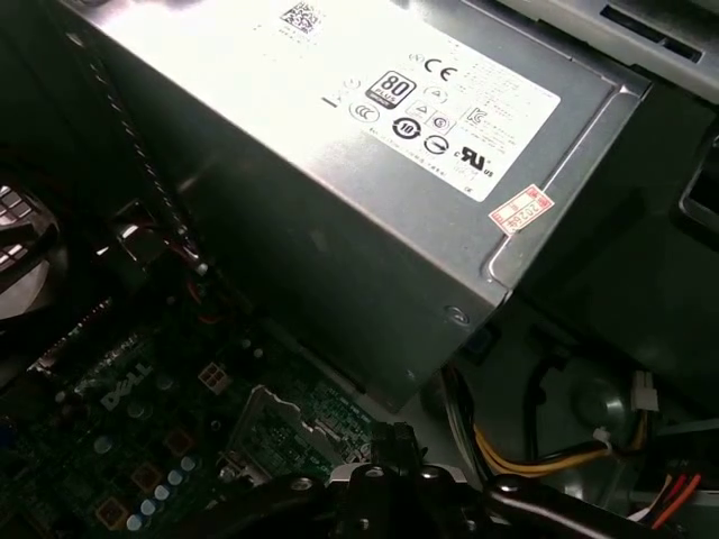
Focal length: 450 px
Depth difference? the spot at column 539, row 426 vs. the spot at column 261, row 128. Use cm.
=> about 12.2 cm
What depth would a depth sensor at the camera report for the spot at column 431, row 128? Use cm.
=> about 10.6 cm
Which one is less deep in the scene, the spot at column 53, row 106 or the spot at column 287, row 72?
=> the spot at column 287, row 72
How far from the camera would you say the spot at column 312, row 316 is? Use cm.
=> about 18.6 cm
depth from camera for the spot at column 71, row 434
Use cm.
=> about 20.0 cm
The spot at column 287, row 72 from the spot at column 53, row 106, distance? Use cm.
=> about 9.0 cm
